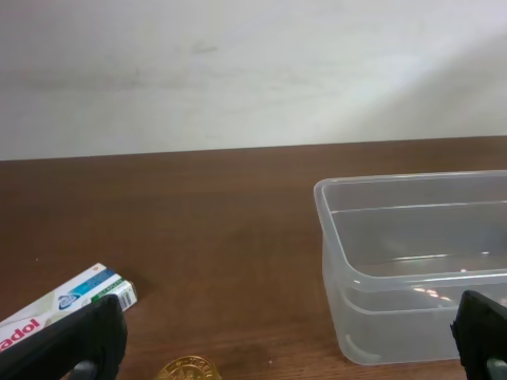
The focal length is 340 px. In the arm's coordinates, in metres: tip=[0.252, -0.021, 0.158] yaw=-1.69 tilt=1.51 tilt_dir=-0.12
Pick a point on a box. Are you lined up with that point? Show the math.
Box: pixel (98, 283)
Going straight down, the gripper lands: below the picture
Gap right in the picture ≈ -0.172 m
Gap up in the picture ≈ 0.155 m
Picture right, in the arm's axes = (cos(yaw), sin(yaw)) = (cos(-1.69), sin(-1.69)) = (-0.119, -0.993)
Picture up, in the arm's axes = (-sin(yaw), cos(yaw)) = (0.993, -0.119)
Move = gap right · picture right + gap up · picture up = -0.172 · (-0.119, -0.993) + 0.155 · (0.993, -0.119) = (0.174, 0.152) m
Target = tip + move = (0.252, -0.021) + (0.174, 0.152) = (0.426, 0.131) m
Length of the move = √(0.174² + 0.152²) = 0.231 m
Lined up (within 0.02 m)? 0.231 ≥ 0.02, so no
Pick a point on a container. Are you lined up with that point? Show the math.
Container: pixel (436, 235)
Going straight down, the gripper lands: below the picture
Gap right in the picture ≈ 0.145 m
Gap up in the picture ≈ 0.215 m
Picture right, in the arm's axes = (cos(yaw), sin(yaw)) = (cos(-1.69), sin(-1.69)) = (-0.119, -0.993)
Picture up, in the arm's axes = (-sin(yaw), cos(yaw)) = (0.993, -0.119)
Move = gap right · picture right + gap up · picture up = 0.145 · (-0.119, -0.993) + 0.215 · (0.993, -0.119) = (0.196, -0.170) m
Target = tip + move = (0.252, -0.021) + (0.196, -0.170) = (0.448, -0.191) m
Length of the move = √(0.196² + (-0.170)²) = 0.259 m
Lined up (within 0.02 m)? 0.259 ≥ 0.02, so no
